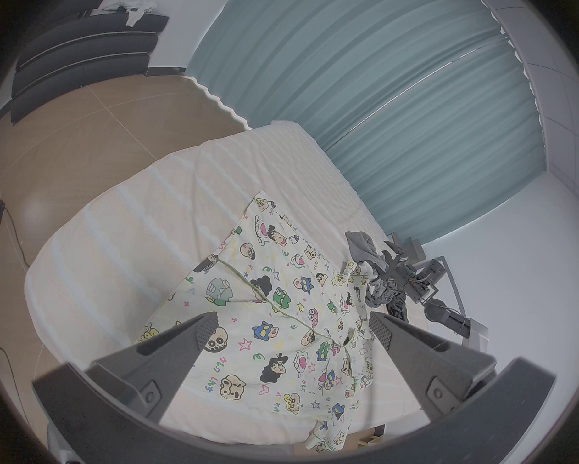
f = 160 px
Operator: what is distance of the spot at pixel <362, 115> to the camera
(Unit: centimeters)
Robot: 108.9 cm from the camera.
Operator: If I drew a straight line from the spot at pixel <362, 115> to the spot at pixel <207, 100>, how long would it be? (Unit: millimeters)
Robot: Roughly 1427 mm in a straight line.
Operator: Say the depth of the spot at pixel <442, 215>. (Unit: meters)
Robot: Maybe 1.416 m.
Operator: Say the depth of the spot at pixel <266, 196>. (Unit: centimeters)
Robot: The spot at pixel <266, 196> sits about 44.6 cm away.
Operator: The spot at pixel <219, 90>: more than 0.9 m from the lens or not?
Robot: Yes
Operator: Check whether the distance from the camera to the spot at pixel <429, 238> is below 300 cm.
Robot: Yes
